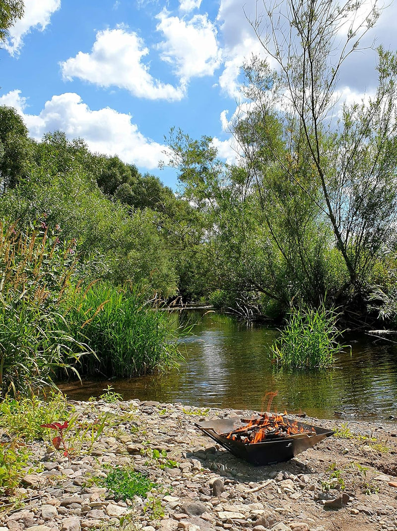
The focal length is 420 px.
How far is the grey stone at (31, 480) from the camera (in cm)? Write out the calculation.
Endpoints: (21, 479), (44, 482)
True span ~ 16.0 cm
Apparent span = sqrt((44 - 21)**2 + (482 - 479)**2) = 23 px
Distance from the camera = focal length * true span / apparent span = 420 * 16.0 / 23 = 292.2 cm
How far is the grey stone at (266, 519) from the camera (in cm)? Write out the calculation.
Endpoints: (255, 520), (275, 520)
True span ~ 12.9 cm
Apparent span = 275 - 255 = 20 px
Distance from the camera = focal length * true span / apparent span = 420 * 12.9 / 20 = 270.9 cm
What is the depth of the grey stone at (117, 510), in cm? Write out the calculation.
Endpoints: (105, 508), (127, 512)
True span ~ 13.7 cm
Apparent span = sqrt((127 - 105)**2 + (512 - 508)**2) = 22 px
Distance from the camera = focal length * true span / apparent span = 420 * 13.7 / 22 = 261.5 cm
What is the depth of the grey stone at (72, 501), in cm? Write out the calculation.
Endpoints: (60, 505), (82, 500)
True span ~ 15.0 cm
Apparent span = sqrt((82 - 60)**2 + (505 - 500)**2) = 23 px
Distance from the camera = focal length * true span / apparent span = 420 * 15.0 / 23 = 273.9 cm
